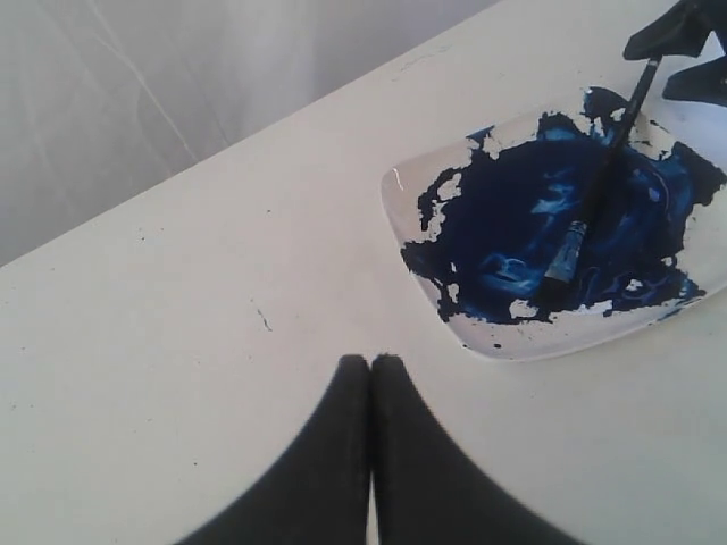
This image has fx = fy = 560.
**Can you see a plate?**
yes

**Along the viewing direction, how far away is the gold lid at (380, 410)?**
not visible

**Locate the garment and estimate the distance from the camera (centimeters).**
no garment in view

